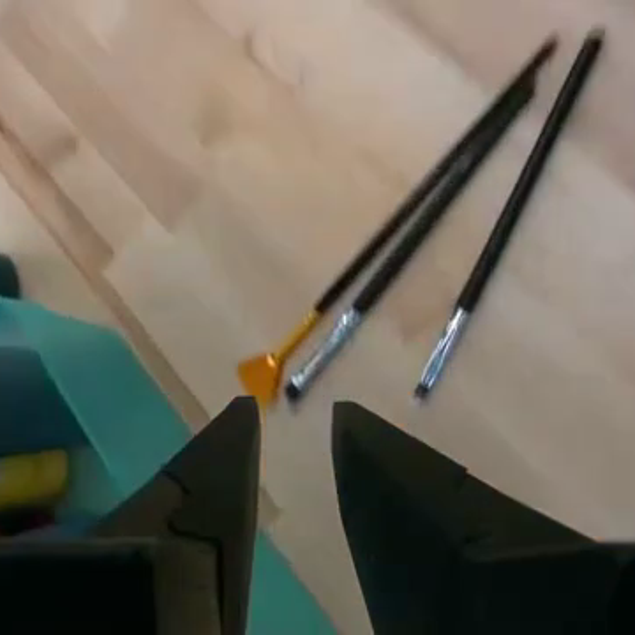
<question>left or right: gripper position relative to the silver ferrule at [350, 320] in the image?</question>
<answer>Left</answer>
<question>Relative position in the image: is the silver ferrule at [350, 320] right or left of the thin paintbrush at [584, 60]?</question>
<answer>Left</answer>
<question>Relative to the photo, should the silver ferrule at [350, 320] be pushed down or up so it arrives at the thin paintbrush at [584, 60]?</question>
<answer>Up</answer>
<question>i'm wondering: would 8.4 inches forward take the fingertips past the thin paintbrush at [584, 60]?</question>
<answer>Yes</answer>
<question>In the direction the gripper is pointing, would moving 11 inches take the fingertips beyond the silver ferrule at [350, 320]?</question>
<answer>Yes</answer>
